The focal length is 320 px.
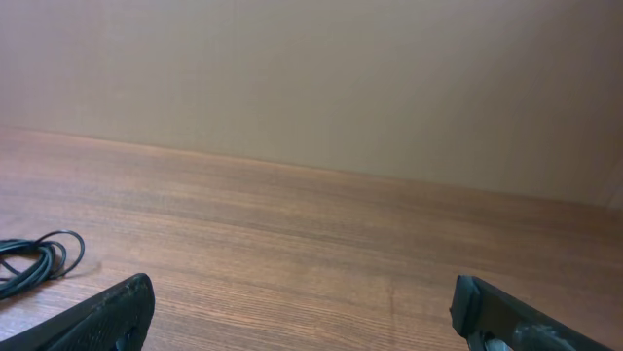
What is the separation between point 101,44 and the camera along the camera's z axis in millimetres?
586

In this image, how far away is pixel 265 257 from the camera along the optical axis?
382mm

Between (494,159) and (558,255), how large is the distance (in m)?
0.208

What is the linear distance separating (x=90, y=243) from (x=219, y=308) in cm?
19.3

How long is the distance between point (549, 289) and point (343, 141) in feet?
1.254

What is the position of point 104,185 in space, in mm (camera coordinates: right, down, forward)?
(-325, 18, 500)

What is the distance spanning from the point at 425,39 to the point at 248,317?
1.609 feet

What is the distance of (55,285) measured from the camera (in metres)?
0.316

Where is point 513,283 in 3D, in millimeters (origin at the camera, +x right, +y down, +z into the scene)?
(250, 132, 381)

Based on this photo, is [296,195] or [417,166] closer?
[296,195]

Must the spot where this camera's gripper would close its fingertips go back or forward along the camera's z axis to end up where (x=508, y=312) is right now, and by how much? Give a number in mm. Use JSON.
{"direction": "back", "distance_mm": 22}

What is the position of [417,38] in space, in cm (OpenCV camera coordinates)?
(18.0, -22.5, 52.0)

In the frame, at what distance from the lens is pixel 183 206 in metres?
0.468

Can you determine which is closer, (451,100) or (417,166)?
(451,100)

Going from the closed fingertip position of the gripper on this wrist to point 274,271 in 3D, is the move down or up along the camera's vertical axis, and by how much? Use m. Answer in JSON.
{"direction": "down", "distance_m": 0.076}

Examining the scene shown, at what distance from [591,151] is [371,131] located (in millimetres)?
396

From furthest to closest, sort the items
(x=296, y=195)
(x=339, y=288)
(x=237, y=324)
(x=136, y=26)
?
(x=136, y=26), (x=296, y=195), (x=339, y=288), (x=237, y=324)

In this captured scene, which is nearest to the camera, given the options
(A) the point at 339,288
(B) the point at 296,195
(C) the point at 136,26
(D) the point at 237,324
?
(D) the point at 237,324

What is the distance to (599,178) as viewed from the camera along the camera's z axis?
0.583m

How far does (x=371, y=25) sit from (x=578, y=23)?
317 mm

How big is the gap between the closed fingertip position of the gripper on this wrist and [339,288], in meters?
0.271

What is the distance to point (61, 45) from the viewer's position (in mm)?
596

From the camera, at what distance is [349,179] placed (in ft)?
1.974

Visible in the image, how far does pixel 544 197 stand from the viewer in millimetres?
610

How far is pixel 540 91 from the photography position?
1.747 feet

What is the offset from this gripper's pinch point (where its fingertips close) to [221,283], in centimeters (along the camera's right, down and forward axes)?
(-9.3, 8.2, 24.4)

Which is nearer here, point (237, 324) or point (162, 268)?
point (237, 324)
